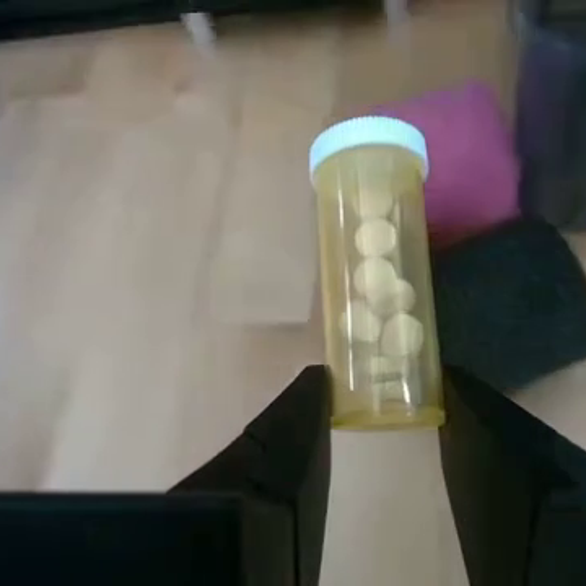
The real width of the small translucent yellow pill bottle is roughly 2.1 centimetres.
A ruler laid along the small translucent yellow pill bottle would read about 6.2 centimetres.
